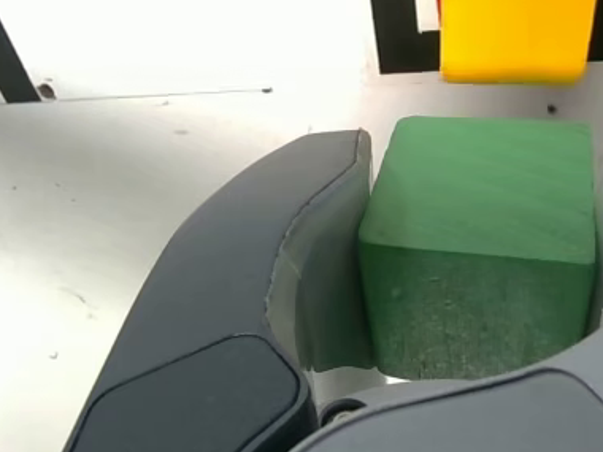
Prompt: Would you say the spot at (321,7) lies more than 60 cm from where the camera is?
Response: no

Prompt: Taking the spot at (186,243) as the reference, how far behind it is the spot at (10,284) in depth in cm? Number only.
Response: 32.2

Prompt: how far away is the spot at (86,219) from the camera in this shot
(in cm) Number only.
Response: 36.3

Prompt: When you look at this photo, can you tell me which of the two, the spot at (8,224) or the spot at (486,32), is positioned farther away from the camera that took it?
Response: spot at (8,224)

